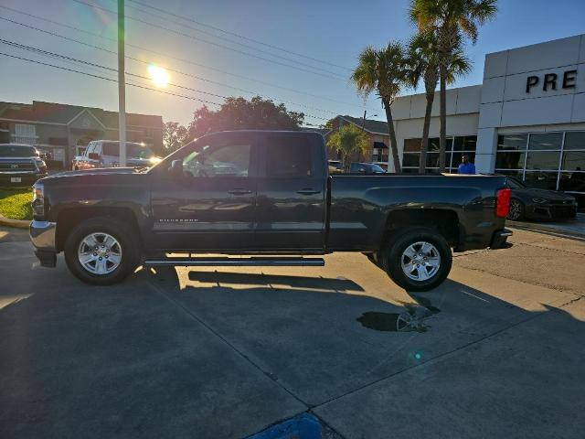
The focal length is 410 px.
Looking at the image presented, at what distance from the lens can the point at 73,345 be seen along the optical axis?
11.7 ft

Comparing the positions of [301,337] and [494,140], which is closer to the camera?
[301,337]

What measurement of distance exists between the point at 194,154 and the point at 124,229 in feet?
4.12

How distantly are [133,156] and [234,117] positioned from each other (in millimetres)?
28211

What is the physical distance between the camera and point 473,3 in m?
15.5

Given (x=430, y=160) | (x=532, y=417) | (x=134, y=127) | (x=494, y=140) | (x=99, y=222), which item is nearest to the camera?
(x=532, y=417)

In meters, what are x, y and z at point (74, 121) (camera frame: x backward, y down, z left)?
(-48.78, -11.59, 25.72)

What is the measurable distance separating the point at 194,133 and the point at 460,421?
44.6 meters

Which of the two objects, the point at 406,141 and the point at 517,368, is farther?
the point at 406,141

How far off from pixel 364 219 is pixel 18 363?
3812 millimetres

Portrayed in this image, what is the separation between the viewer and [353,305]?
4.80 meters

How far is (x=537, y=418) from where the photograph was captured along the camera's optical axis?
2.75m

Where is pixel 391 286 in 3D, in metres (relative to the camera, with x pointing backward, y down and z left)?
(-5.58, 0.91, -1.34)

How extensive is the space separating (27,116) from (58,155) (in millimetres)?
5068

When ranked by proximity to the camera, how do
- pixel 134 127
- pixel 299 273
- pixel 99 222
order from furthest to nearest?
pixel 134 127
pixel 299 273
pixel 99 222

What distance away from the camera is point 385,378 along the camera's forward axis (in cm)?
318

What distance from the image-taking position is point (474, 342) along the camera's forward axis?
3.90 metres

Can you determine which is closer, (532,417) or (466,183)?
(532,417)

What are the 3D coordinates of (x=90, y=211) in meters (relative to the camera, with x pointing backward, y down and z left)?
(-5.17, -0.10, 2.53)

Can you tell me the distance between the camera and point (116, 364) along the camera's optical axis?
326cm

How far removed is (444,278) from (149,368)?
12.5 ft

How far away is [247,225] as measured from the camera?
16.9 ft

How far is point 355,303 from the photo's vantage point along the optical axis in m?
4.87
